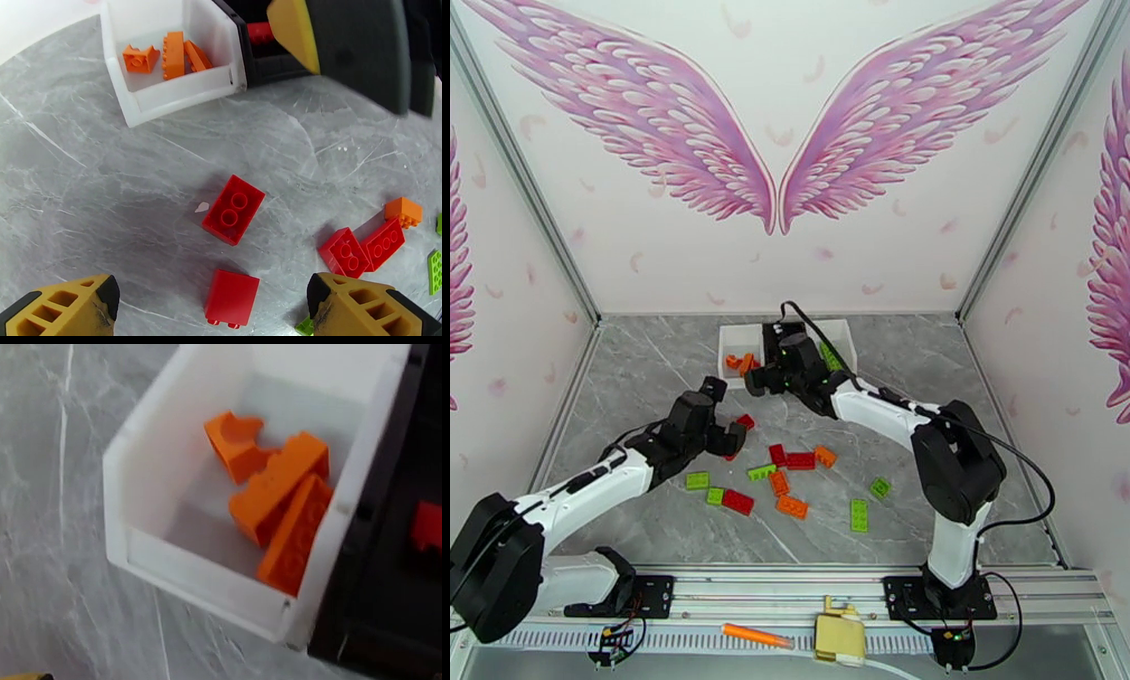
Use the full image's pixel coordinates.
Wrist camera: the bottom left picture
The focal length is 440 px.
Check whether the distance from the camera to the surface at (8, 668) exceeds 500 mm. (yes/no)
no
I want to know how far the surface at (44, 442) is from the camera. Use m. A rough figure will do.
0.33 m
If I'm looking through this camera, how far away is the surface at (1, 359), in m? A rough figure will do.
0.41 m
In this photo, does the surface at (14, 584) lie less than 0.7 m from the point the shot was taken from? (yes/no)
yes
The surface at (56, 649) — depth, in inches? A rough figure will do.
10 in
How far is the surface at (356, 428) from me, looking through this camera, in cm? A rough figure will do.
27 cm
